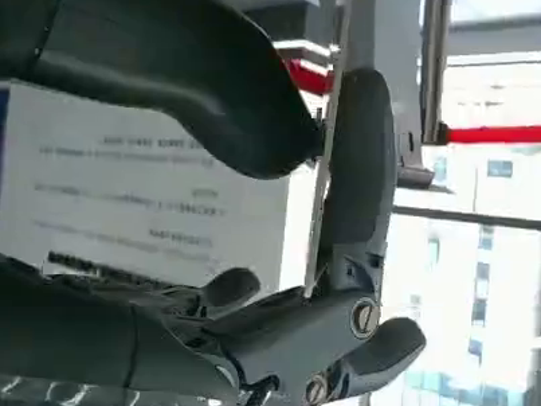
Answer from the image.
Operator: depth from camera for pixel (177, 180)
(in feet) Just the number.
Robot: 10.9
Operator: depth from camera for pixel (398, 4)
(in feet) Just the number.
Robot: 4.1
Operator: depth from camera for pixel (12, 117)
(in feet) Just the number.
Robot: 13.5
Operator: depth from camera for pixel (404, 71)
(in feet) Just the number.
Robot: 4.2
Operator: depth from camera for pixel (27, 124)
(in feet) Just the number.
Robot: 13.2
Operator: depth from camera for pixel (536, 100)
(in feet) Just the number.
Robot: 10.0
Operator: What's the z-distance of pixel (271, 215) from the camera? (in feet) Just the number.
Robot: 9.8
